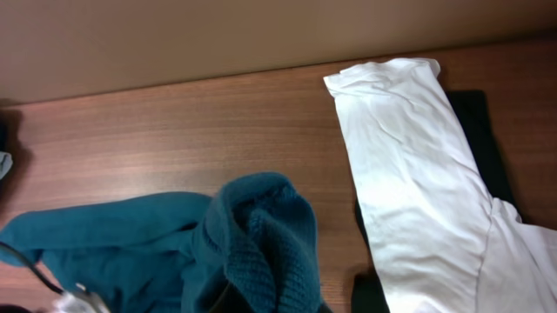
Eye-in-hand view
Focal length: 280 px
Input: How far does the camera sit from the surface at (125, 35)? Report lengths in centimeters.
Output: 41 cm
Input: How far does the camera sit from the surface at (432, 151)? Report lengths in centimeters.
Output: 41 cm
Input: How far does the camera sit from the surface at (128, 134)? Report lengths in centimeters.
Output: 55 cm
